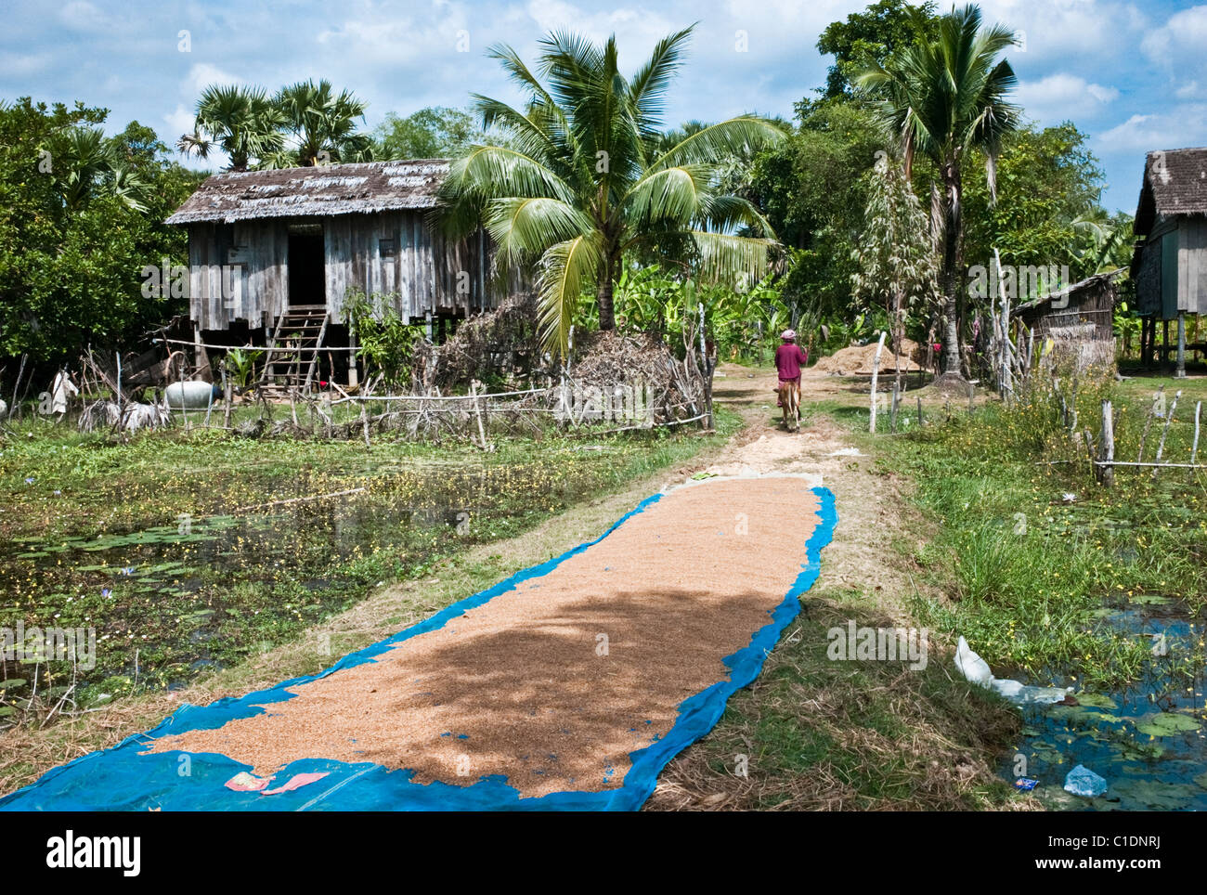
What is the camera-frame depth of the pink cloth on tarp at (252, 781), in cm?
391.2
